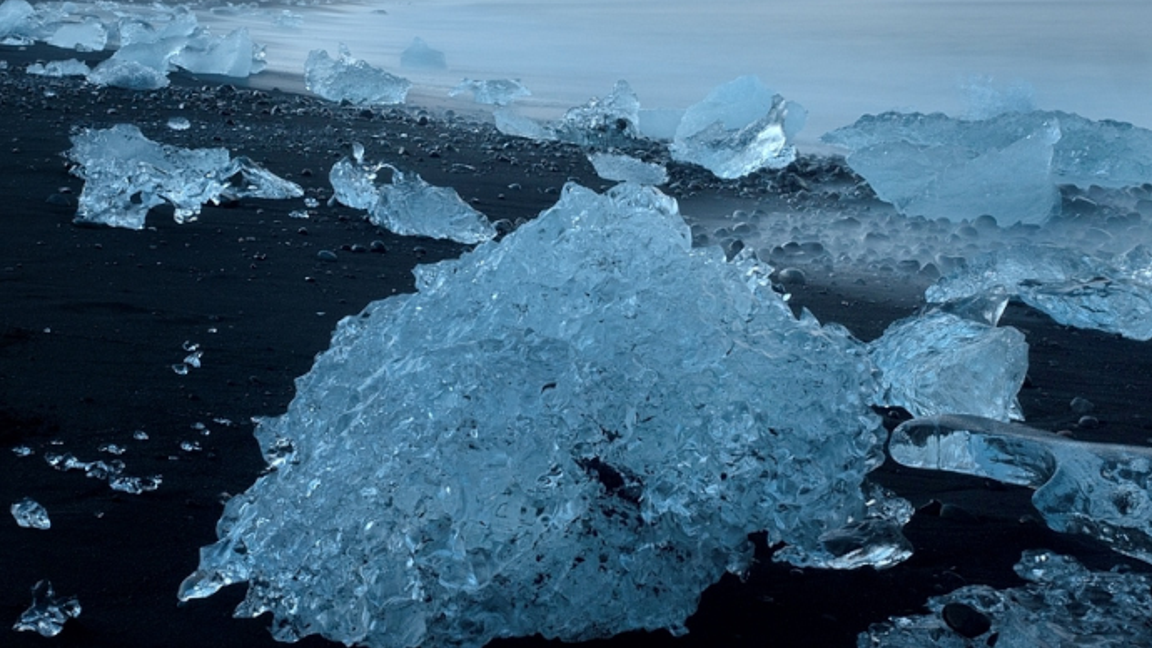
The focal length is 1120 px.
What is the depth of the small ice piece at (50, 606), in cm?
190.4
